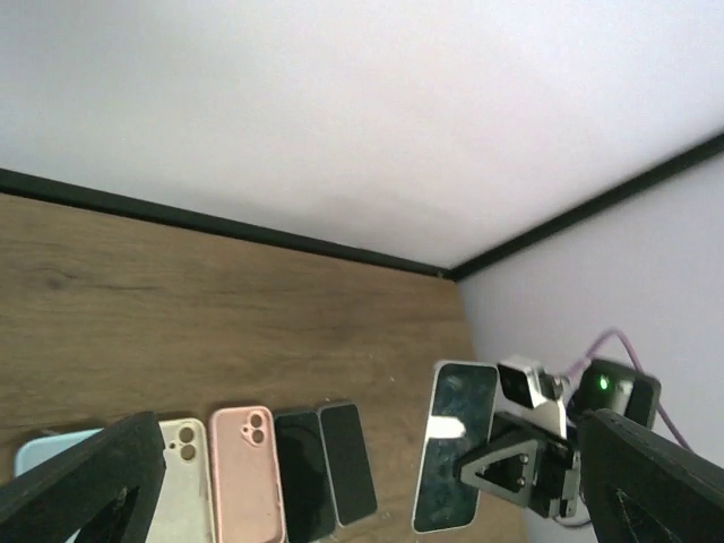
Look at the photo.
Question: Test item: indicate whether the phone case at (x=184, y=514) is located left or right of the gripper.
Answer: left

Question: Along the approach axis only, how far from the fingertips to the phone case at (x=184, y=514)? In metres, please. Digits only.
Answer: 0.222

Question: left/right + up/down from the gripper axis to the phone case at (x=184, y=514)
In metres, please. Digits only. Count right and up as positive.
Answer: (-0.180, -0.324)

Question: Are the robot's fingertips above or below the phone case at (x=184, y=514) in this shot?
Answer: above

